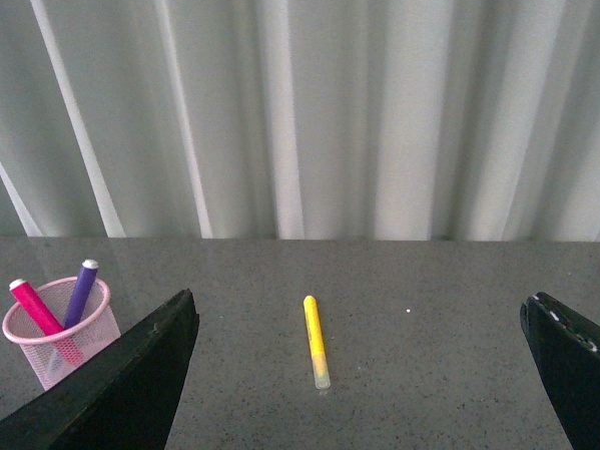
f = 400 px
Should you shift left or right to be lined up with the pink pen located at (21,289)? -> left
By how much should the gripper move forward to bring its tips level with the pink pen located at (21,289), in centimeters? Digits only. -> 21.8
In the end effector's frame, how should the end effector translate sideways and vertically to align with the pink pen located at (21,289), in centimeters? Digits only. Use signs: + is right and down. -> [-29.9, 18.4]
